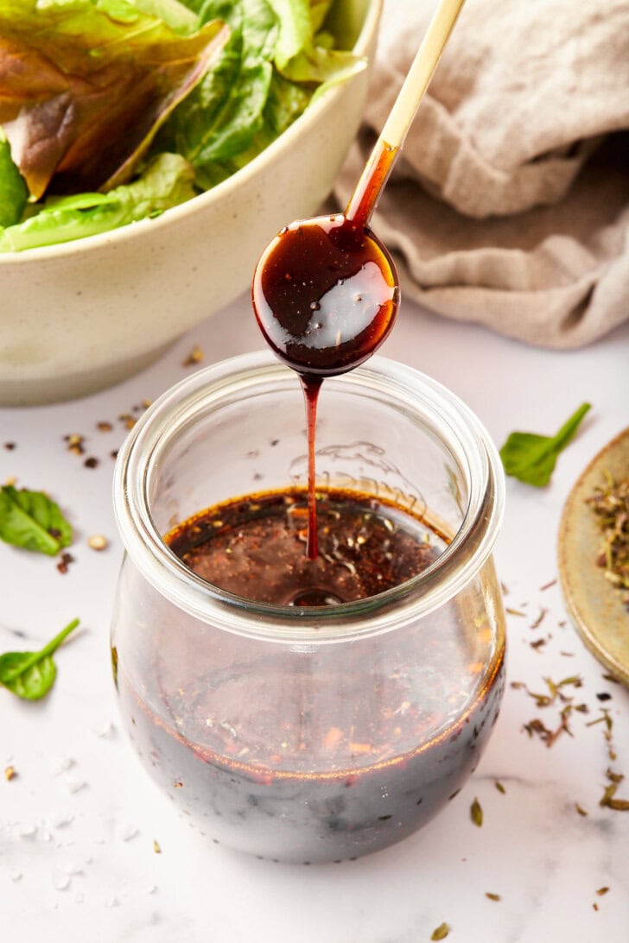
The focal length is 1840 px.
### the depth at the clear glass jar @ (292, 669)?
0.380 m

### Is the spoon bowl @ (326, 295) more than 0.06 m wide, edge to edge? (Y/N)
N

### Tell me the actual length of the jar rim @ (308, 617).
0.080 m

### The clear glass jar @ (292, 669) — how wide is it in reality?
0.082 m

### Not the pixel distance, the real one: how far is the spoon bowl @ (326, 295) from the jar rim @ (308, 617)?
0.068 m

